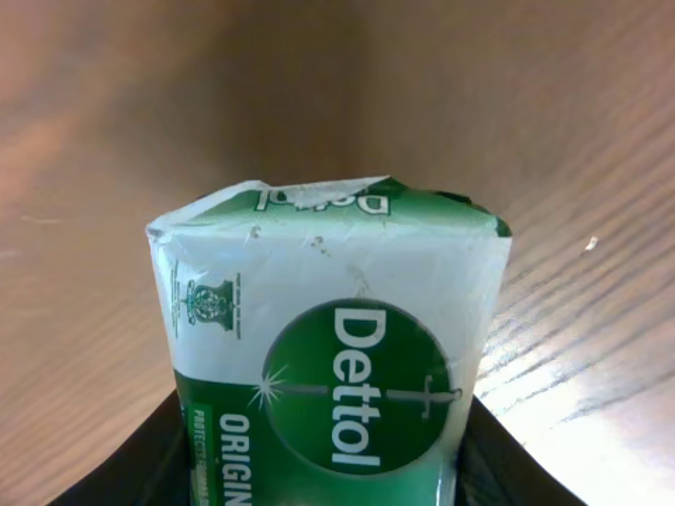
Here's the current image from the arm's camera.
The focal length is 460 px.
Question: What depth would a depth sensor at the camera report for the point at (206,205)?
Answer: It's about 7.3cm away.

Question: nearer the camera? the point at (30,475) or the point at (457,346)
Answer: The point at (457,346) is nearer the lens.

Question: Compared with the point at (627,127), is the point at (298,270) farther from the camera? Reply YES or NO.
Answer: NO

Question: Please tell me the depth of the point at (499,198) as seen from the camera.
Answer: I'd estimate 13.4cm.

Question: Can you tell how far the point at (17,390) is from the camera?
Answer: Somewhere near 16.6cm.

